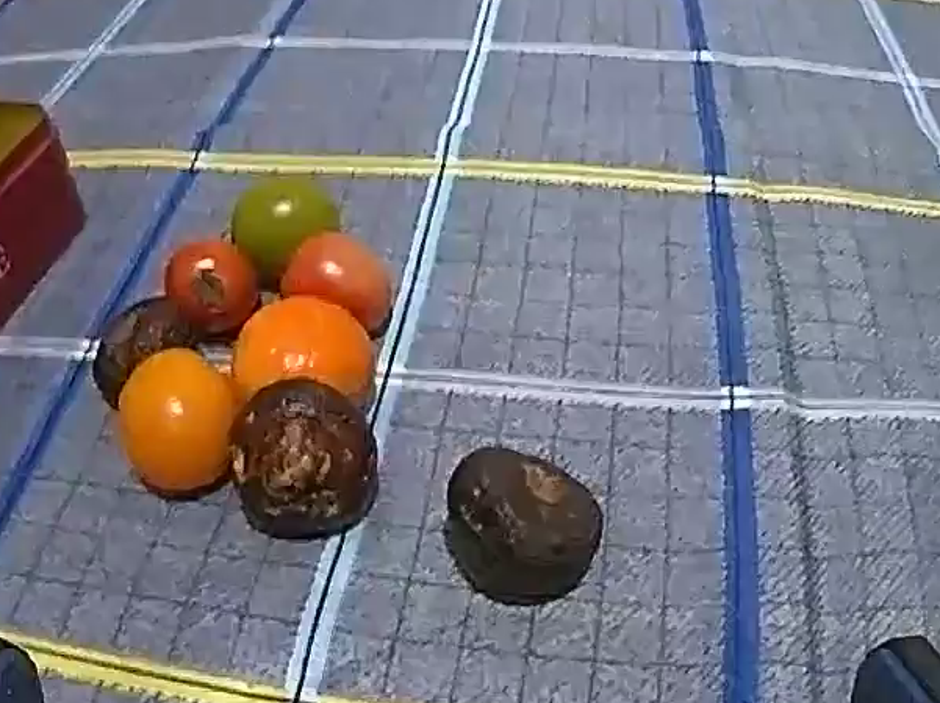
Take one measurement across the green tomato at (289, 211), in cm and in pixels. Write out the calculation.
Actual span: about 3.3 cm
Edges: (245, 254), (317, 184)
Span in the image = sqrt((317 - 245)^2 + (254 - 184)^2) = 100 px
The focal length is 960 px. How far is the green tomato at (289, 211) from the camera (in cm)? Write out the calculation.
Depth = focal length * actual span / span in the image = 960 * 3.3 / 100 = 31.7 cm
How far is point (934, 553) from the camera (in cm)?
23.4
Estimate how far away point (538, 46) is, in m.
0.439
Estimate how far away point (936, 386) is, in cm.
27.7
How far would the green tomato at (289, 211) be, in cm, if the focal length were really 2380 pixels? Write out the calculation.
Depth = focal length * actual span / span in the image = 2380 * 3.3 / 100 = 78.5 cm
